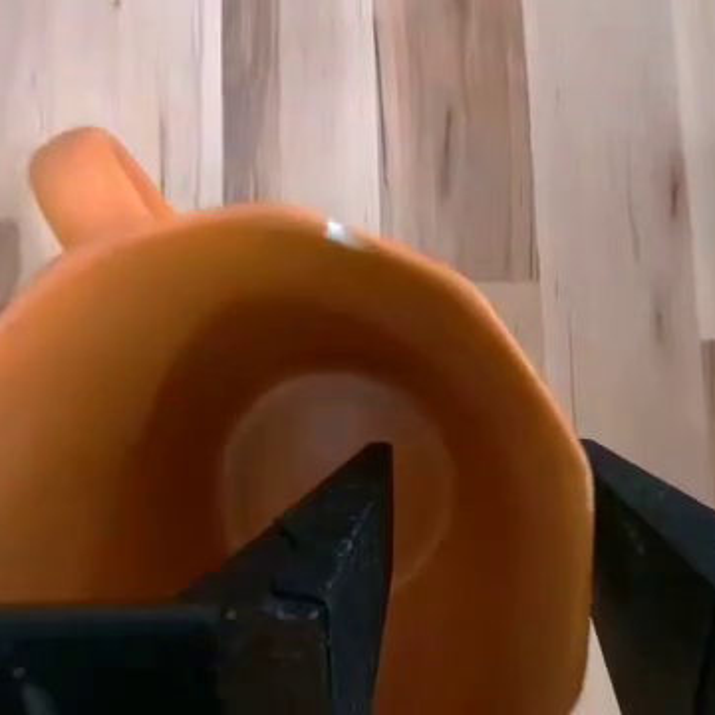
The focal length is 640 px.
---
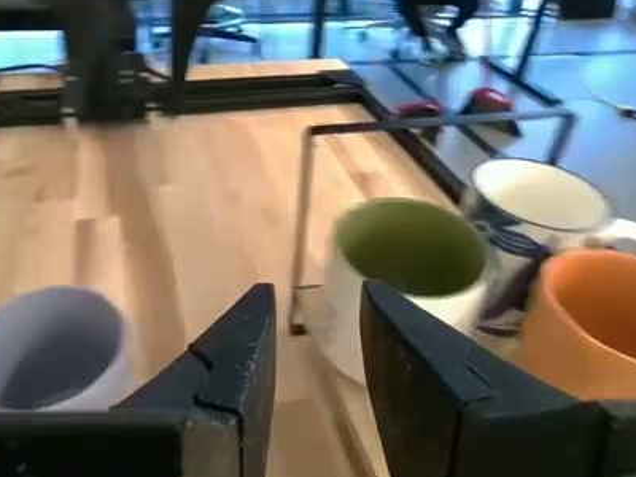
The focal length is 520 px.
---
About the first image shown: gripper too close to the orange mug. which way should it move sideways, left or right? right
